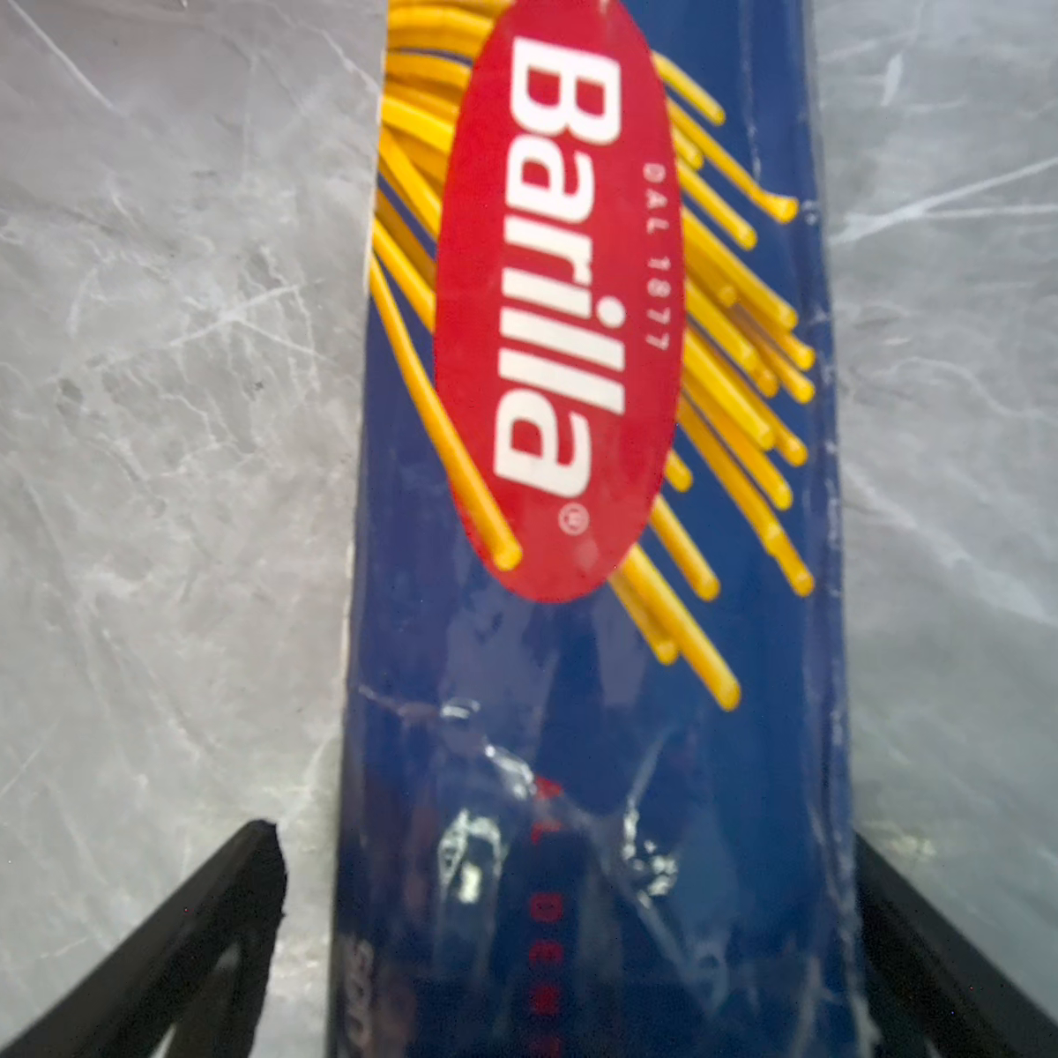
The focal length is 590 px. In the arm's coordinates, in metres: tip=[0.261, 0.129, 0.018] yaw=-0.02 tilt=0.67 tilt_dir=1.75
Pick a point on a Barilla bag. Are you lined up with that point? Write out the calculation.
Barilla bag: pixel (674, 380)
Where the gripper would land if lowered vertically: (557, 855)
Gap right in the image: about 0.019 m
Gap up in the image: about 0.064 m
Image right, in the arm's axes = (cos(yaw), sin(yaw)) = (cos(-0.02), sin(-0.02)) = (1.000, -0.020)
Image up, in the arm's axes = (-sin(yaw), cos(yaw)) = (0.020, 1.000)
Move = gap right * image right + gap up * image up = 0.019 * (1.000, -0.020) + 0.064 * (0.020, 1.000) = (0.020, 0.064) m
Goal = tip + move = (0.261, 0.129) + (0.020, 0.064) = (0.281, 0.193) m
Length of the move = sqrt(0.020^2 + 0.064^2) = 0.067 m
Lined up (within 0.02 m)? 0.067 >= 0.02, so no
